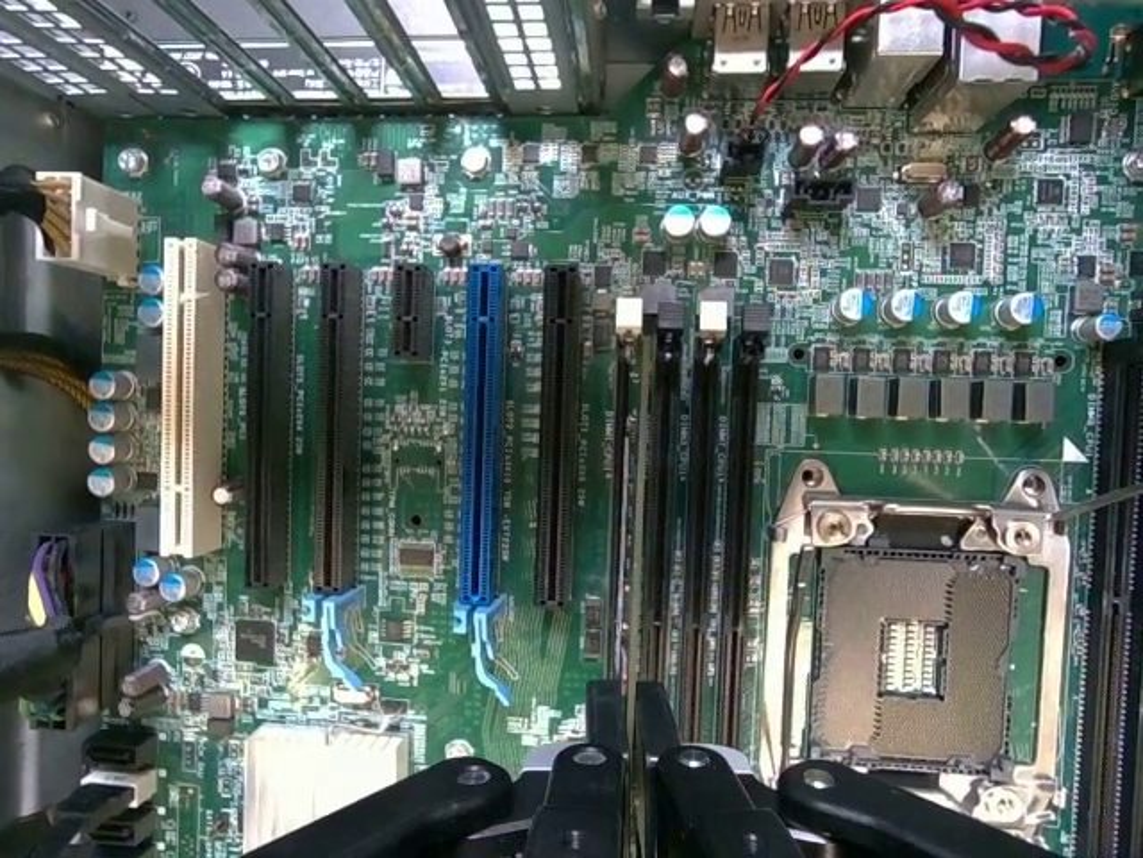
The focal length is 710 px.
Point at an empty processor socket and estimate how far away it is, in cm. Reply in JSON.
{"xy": [913, 653], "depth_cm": 18.5}
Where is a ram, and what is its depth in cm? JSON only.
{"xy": [629, 538], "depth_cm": 19.1}
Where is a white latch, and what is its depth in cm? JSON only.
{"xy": [629, 319], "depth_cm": 17.3}
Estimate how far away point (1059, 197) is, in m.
0.179
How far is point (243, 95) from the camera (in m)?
0.188
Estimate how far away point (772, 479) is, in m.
0.189
